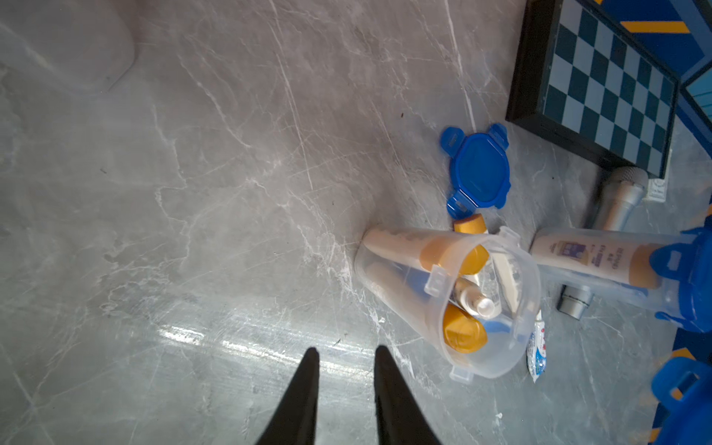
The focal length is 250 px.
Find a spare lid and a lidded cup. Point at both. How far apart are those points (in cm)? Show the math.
Spare lid: at (479, 169), depth ~ 30.4 cm
Lidded cup: at (602, 262), depth ~ 28.0 cm
Difference across the image ~ 16.2 cm
Depth difference = 30.4 - 28.0 = 2.4 cm
Straight-line distance = sqrt(difference across the image**2 + depth difference**2) = sqrt(16.2**2 + 2.4**2) = 16.4 cm
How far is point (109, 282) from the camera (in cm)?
19.5
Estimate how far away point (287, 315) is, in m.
0.244
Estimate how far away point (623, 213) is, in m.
0.369
